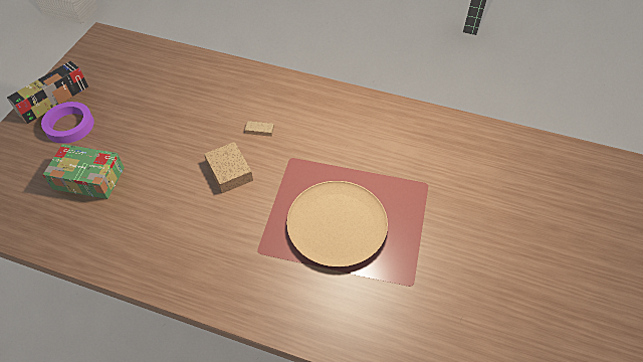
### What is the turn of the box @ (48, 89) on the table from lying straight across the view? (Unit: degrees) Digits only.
48

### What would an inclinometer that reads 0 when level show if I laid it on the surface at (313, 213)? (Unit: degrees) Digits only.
0

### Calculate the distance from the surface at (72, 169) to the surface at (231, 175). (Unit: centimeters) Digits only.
32

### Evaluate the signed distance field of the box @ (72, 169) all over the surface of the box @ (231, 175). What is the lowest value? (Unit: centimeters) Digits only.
18

